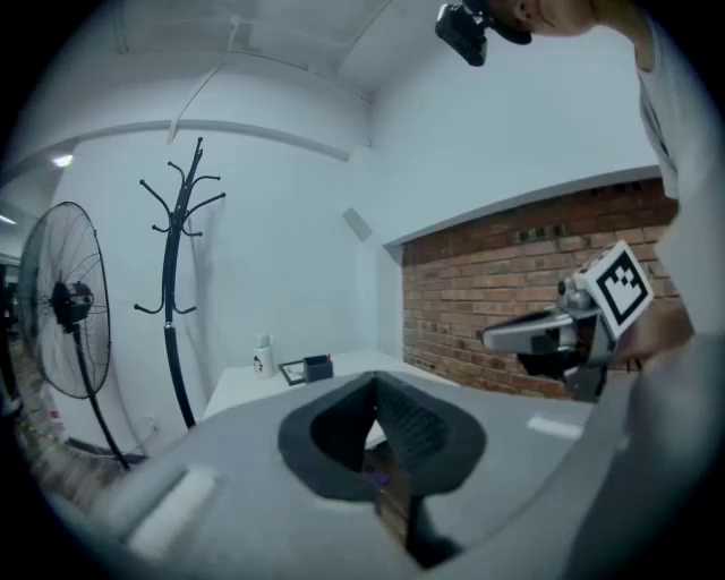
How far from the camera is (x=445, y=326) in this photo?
0.811 metres

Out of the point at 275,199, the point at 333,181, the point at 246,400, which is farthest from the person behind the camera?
the point at 333,181

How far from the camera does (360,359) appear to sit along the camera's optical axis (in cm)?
82.0

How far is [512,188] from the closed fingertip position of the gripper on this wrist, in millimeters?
709

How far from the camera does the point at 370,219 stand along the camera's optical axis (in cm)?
101.2

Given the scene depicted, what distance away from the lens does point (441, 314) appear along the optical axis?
84.1cm

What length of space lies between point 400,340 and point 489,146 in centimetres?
111.3

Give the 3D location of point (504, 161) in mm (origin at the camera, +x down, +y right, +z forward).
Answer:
(-459, 499, 435)

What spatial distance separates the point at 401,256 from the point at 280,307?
79.6 centimetres

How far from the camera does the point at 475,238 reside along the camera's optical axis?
687 millimetres

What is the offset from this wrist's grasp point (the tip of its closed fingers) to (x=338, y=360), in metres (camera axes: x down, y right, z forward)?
(0.309, -0.152, 0.686)

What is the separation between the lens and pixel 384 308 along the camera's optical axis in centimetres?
102.7

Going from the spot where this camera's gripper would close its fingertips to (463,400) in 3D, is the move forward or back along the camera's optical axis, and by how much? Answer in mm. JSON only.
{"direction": "back", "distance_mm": 49}

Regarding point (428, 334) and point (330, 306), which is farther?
point (330, 306)

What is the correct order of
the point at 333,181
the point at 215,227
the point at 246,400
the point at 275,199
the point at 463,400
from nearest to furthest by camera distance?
1. the point at 463,400
2. the point at 246,400
3. the point at 215,227
4. the point at 275,199
5. the point at 333,181

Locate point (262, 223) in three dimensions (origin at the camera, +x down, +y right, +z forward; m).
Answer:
(-0.342, -0.563, 0.802)

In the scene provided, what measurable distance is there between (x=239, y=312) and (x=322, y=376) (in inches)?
22.46

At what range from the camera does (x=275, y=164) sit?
0.833 m

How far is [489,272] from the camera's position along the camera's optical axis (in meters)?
0.634

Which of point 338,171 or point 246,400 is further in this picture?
point 338,171

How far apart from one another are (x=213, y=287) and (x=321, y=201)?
781 millimetres

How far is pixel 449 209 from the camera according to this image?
653mm

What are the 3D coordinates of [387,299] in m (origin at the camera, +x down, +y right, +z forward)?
(0.076, 0.127, 1.044)

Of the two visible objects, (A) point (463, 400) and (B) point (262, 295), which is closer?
(A) point (463, 400)

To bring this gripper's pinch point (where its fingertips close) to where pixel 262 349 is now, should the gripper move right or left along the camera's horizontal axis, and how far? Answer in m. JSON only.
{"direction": "left", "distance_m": 0.406}

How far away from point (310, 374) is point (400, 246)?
0.914m

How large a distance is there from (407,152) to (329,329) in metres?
1.146
